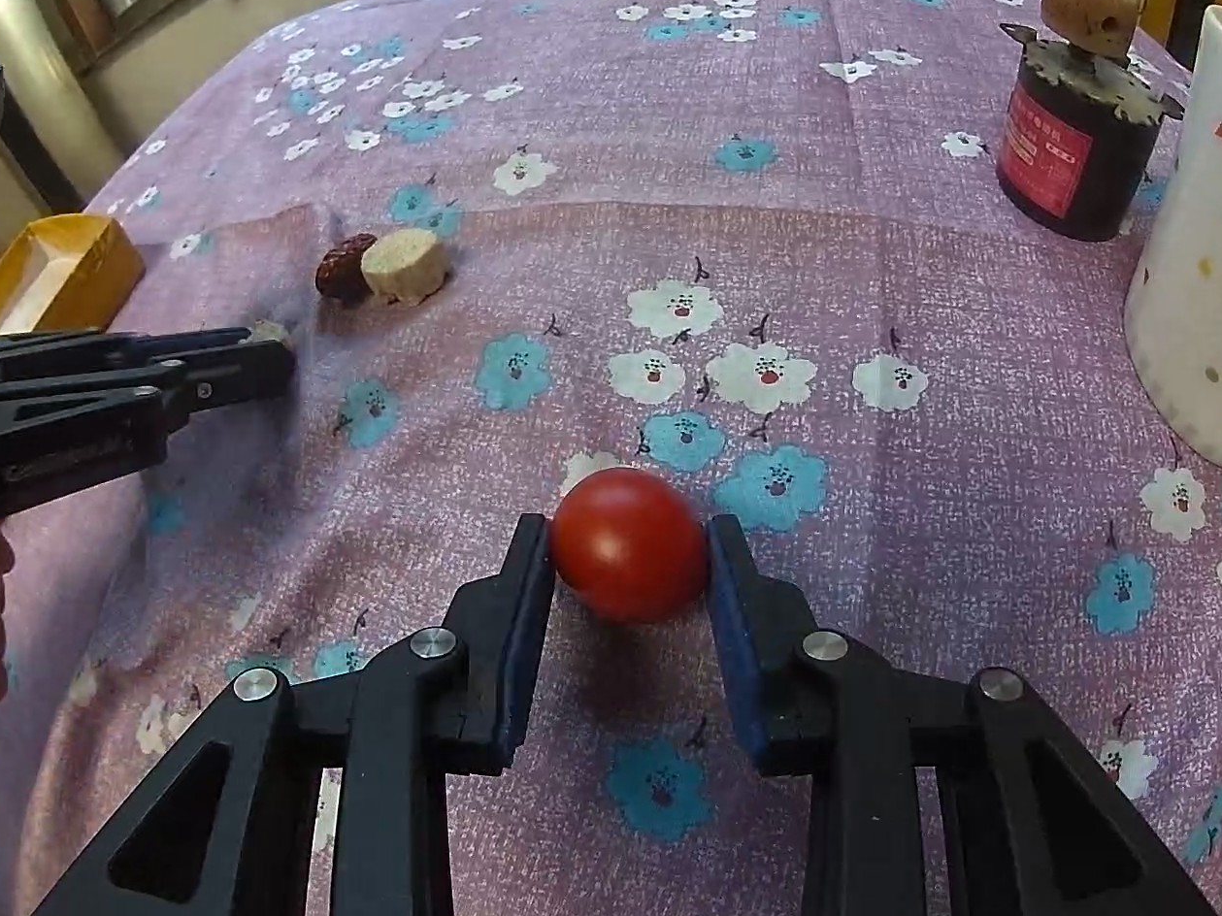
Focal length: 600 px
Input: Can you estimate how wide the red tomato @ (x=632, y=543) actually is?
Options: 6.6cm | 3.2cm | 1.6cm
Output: 3.2cm
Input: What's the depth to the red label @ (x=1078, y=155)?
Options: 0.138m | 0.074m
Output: 0.138m
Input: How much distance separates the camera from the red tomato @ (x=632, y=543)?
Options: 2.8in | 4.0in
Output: 4.0in
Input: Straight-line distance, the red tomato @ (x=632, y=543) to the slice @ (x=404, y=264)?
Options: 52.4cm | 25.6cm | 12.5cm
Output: 12.5cm
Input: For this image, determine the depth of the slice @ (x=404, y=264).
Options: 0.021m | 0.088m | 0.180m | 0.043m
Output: 0.180m
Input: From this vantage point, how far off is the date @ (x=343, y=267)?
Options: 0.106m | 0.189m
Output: 0.189m
